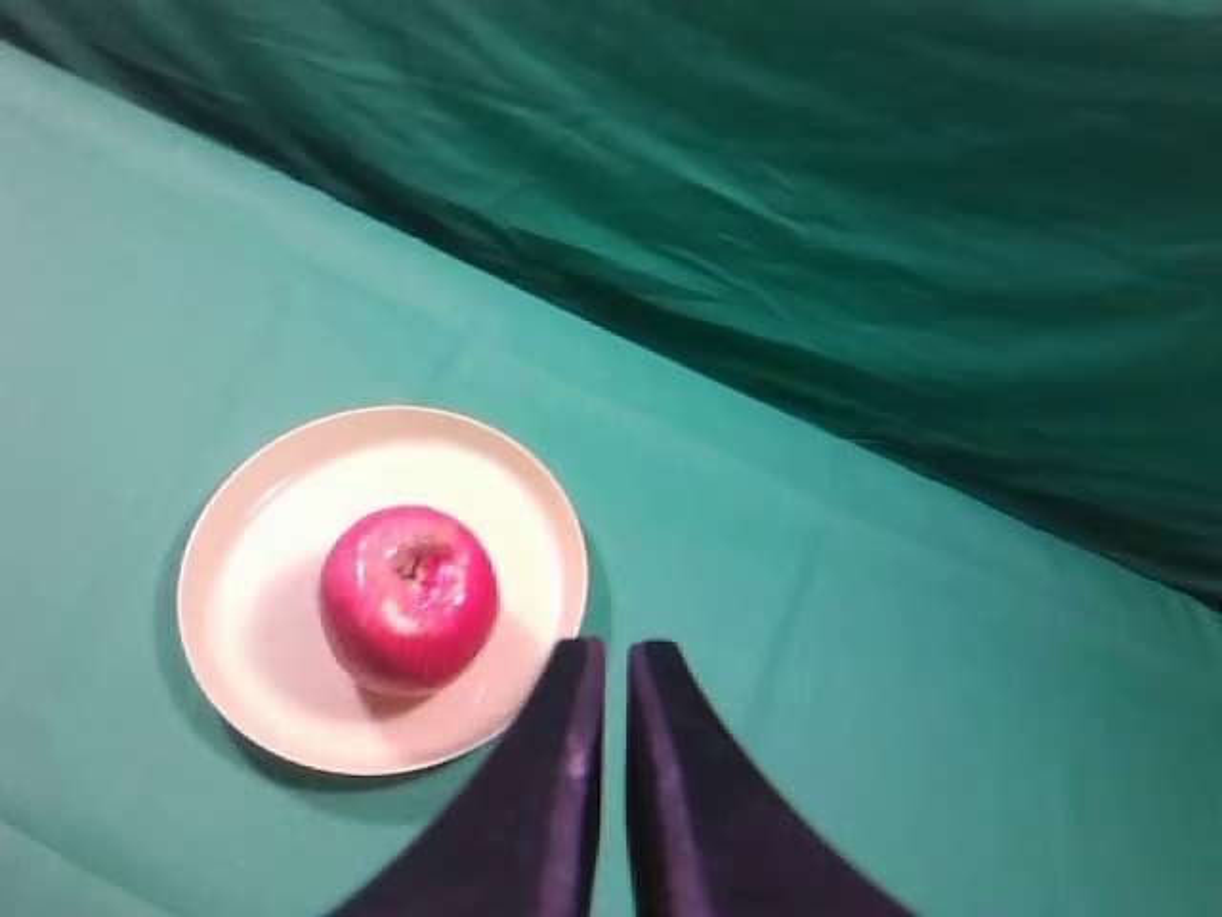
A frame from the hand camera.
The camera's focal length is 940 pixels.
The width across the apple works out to 3 in.
